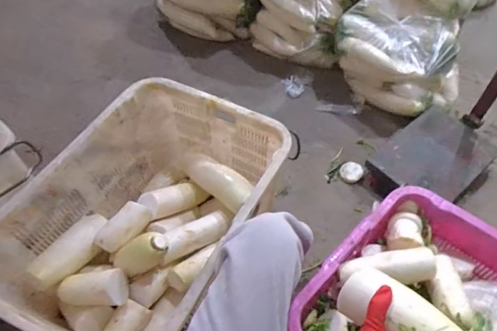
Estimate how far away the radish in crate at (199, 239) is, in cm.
101.4
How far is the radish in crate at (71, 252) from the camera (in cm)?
94.4
